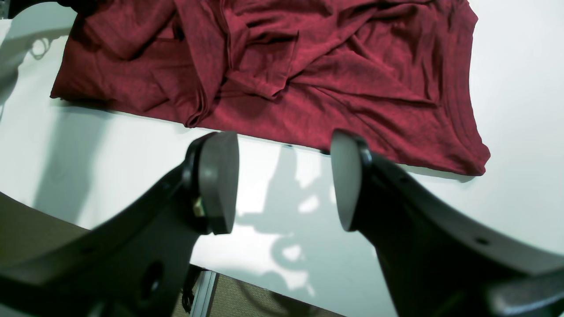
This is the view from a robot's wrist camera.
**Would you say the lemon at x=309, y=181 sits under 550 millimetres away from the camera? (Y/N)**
lemon not found

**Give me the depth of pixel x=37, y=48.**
about 306 millimetres

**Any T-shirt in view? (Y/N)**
Y

